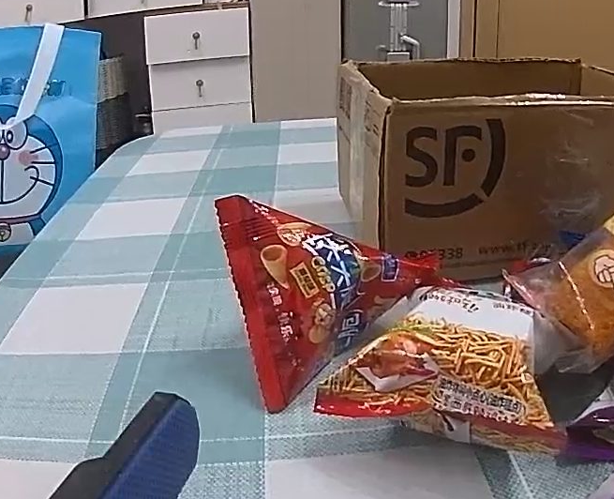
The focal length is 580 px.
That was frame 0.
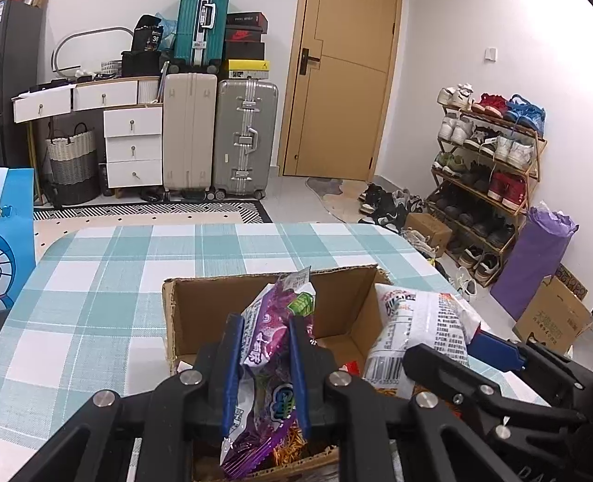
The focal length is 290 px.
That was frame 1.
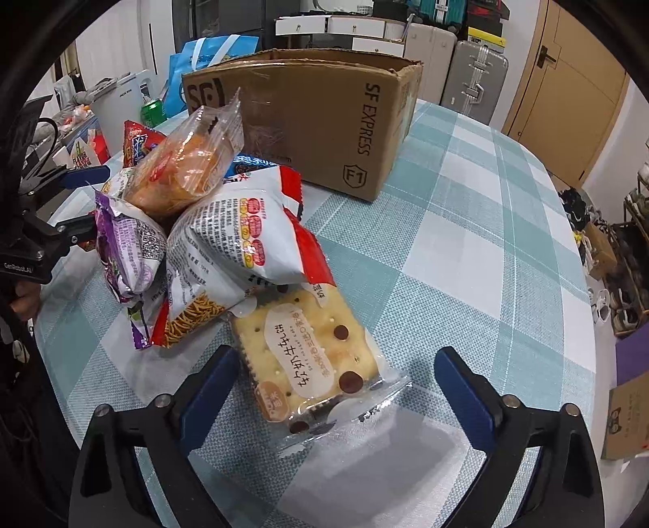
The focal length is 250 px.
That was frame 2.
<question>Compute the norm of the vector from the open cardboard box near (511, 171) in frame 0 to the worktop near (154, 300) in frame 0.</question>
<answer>21.0 cm</answer>
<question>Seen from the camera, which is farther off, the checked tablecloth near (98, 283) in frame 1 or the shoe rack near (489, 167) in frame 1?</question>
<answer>The shoe rack.</answer>
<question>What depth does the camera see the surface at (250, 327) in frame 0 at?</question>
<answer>That's 24.0 cm.</answer>
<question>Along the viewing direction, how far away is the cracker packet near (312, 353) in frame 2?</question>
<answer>Close to 9.8 cm.</answer>
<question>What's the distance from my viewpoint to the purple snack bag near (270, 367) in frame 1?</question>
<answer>10.9 cm from the camera.</answer>
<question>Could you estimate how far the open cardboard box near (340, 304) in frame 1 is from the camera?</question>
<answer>Close to 28.2 cm.</answer>
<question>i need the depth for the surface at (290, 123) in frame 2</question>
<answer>It's 15.3 cm away.</answer>
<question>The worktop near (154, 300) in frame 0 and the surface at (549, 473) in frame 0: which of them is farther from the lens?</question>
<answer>The more distant is the worktop near (154, 300) in frame 0.</answer>
